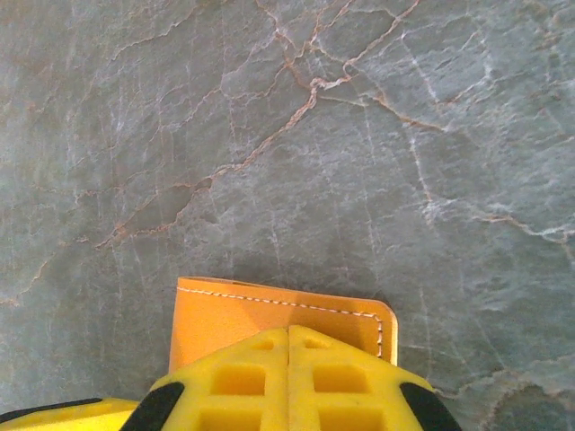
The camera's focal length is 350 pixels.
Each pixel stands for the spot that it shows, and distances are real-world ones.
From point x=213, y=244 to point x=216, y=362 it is 0.067 m.
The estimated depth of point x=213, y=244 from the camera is 0.134 m.
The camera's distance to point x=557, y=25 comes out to 0.075 m.
